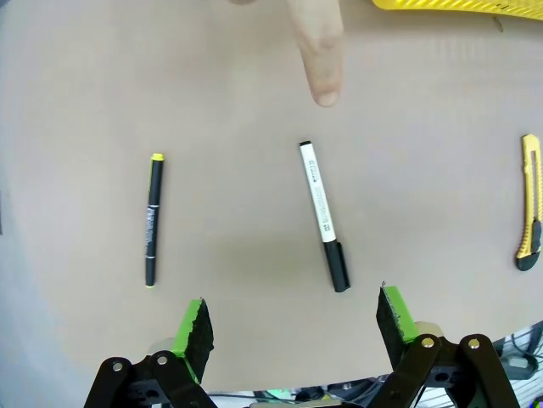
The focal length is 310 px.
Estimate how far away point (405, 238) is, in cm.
26.3
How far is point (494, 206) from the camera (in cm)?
24.9
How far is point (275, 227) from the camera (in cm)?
27.2
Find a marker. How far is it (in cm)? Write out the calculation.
Location: (333, 246)
Edge pixels: (305, 141), (344, 291)
Size in the image = sqrt((344 - 305)^2 + (291 - 141)^2) = 155 px
Physical size ≈ 13.8 cm
Depth = focal length * physical size / size in the image = 310 * 13.8 / 155 = 27.6 cm
